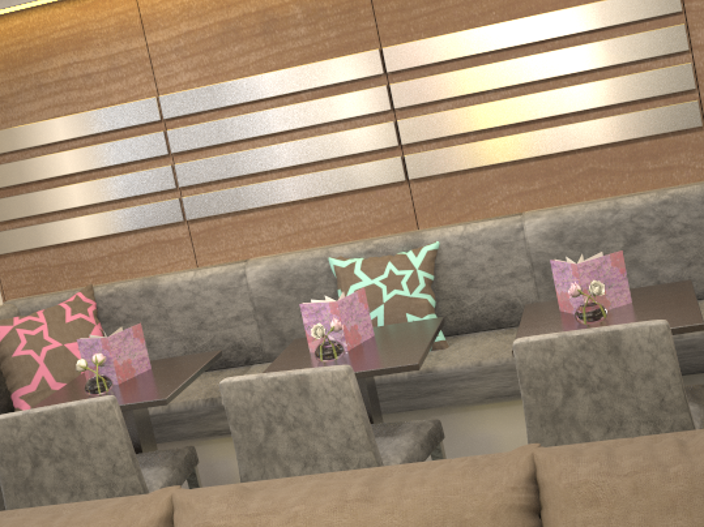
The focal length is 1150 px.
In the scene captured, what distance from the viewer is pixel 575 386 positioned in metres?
2.83

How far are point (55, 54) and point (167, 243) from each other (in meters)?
0.87

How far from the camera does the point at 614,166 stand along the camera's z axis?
415 cm

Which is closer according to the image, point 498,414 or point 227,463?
point 498,414

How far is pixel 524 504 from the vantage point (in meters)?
2.28

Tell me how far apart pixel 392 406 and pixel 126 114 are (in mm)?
1584

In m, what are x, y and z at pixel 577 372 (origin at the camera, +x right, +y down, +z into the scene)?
(0.54, 0.26, 2.82)

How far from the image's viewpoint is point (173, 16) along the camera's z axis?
4.38 meters

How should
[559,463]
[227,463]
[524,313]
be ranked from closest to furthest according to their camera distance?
[559,463], [524,313], [227,463]

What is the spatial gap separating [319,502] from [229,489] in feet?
0.78

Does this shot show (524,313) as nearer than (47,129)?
Yes

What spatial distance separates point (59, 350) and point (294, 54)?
4.60 feet

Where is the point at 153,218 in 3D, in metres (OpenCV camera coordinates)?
(-0.79, -0.18, 4.56)

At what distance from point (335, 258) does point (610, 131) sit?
1.09m

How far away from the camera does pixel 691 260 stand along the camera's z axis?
3.99 metres

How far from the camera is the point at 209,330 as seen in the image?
14.5ft

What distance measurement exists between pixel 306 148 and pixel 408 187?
0.41 metres

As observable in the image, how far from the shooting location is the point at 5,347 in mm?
4218

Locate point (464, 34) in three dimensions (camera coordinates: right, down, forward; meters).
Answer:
(0.41, -0.83, 4.14)

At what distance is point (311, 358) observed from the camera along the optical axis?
11.6 ft

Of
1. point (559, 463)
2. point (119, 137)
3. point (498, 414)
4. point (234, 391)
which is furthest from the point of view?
point (119, 137)

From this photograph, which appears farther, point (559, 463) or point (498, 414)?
point (498, 414)

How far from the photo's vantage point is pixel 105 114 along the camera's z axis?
4.51m
